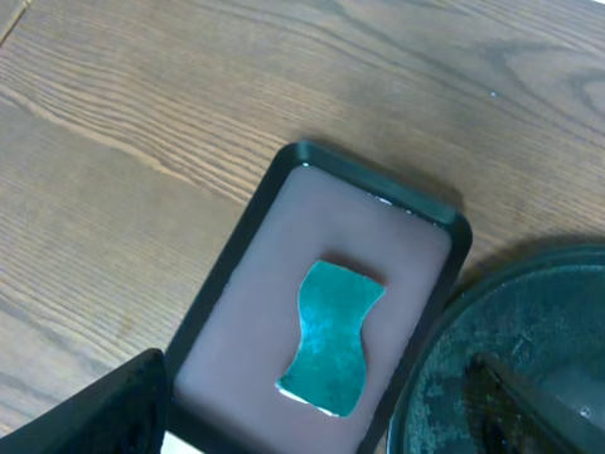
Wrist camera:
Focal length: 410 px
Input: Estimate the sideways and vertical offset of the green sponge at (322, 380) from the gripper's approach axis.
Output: Right 0.006 meters; down 0.189 meters
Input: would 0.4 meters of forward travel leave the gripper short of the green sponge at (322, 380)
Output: No
